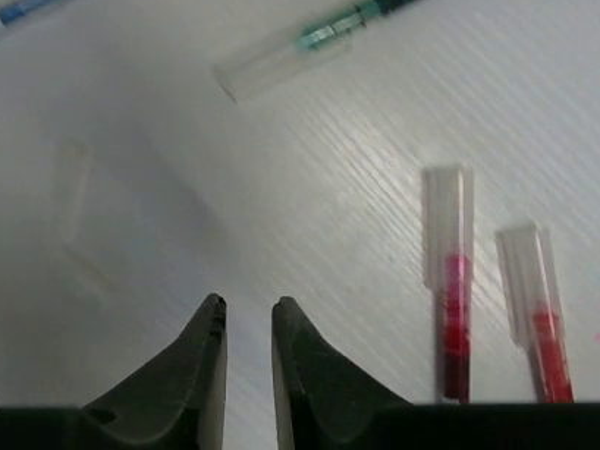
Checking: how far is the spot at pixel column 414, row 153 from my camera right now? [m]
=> 0.204 meters
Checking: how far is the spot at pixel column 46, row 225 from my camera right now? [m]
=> 0.199 meters
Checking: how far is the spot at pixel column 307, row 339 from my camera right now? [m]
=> 0.111 meters
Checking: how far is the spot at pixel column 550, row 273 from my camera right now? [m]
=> 0.212 meters
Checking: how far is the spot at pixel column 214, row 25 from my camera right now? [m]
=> 0.193 meters
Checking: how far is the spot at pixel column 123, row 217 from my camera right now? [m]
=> 0.200 meters
